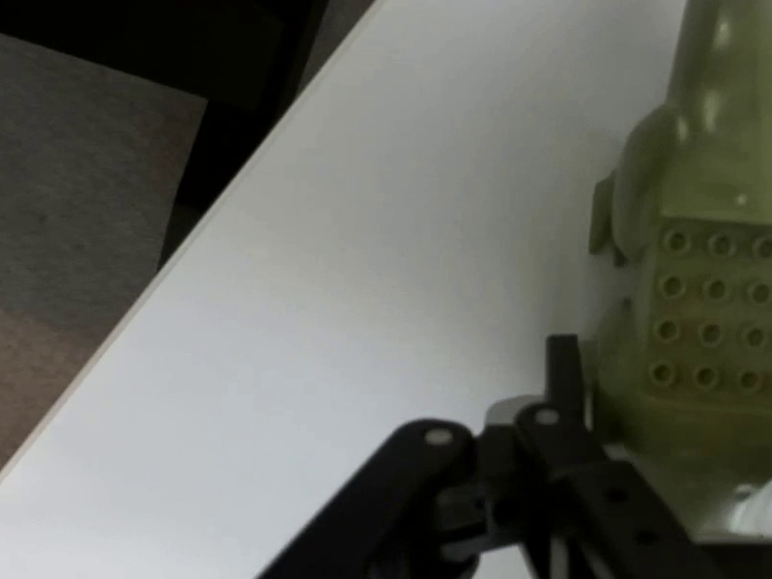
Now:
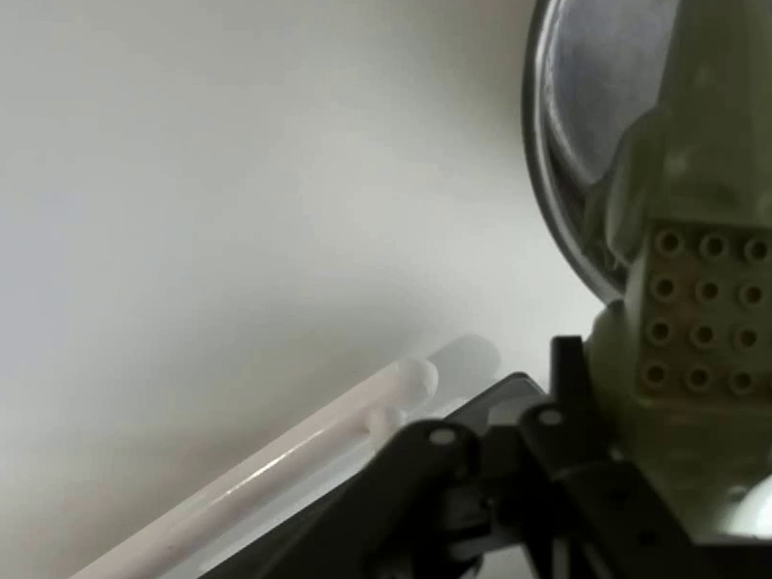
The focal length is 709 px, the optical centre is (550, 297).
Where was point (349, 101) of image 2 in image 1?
out of view
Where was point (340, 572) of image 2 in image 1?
on the gripper
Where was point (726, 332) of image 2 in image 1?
moved
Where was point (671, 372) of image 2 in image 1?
moved
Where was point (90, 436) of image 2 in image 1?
out of view
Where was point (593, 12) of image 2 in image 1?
out of view
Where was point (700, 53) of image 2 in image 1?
moved
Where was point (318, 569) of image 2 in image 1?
on the gripper
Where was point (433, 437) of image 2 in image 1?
on the gripper
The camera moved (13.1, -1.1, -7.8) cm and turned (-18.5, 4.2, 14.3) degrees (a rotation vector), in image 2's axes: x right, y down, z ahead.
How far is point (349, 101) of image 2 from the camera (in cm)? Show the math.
Match in image 1: out of view, so can't triangulate
Depth by eye ≈ 25.1 cm
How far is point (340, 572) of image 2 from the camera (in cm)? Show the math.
Match in image 1: it moves with the camera, so can't triangulate
Depth by eye ≈ 8.8 cm
